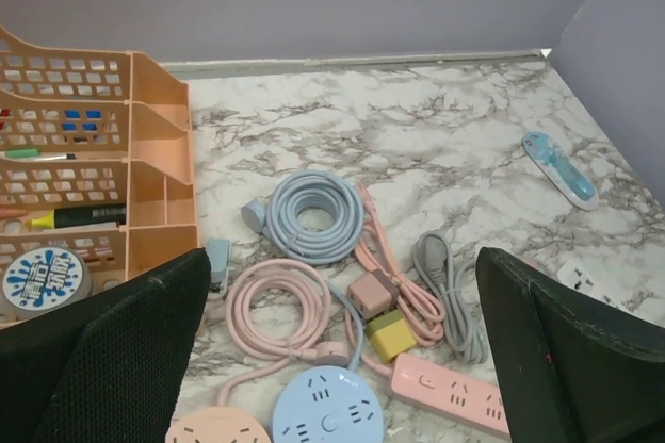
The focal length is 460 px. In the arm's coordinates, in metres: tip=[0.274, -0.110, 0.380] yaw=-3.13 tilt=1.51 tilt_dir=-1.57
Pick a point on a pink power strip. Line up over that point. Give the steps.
Pink power strip: pixel (432, 387)
Spot straight below the gripper: (249, 441)
Gap right in the picture ≈ 0.179 m
Gap up in the picture ≈ 0.054 m
Picture right, in the arm's axes = (cos(yaw), sin(yaw)) = (cos(-3.13), sin(-3.13)) = (-1.000, -0.012)
Picture up, in the arm's axes = (-sin(yaw), cos(yaw)) = (0.012, -1.000)
Move = gap right × picture right + gap up × picture up = 0.179 × (-1.000, -0.012) + 0.054 × (0.012, -1.000) = (-0.178, -0.056) m
New position = tip + move = (0.274, -0.110) + (-0.178, -0.056) = (0.096, -0.166) m
Length of the move = √((-0.178)² + (-0.056)²) = 0.187 m
Lined up before moving (within 0.02 m)? 0.187 ≥ 0.02, so no
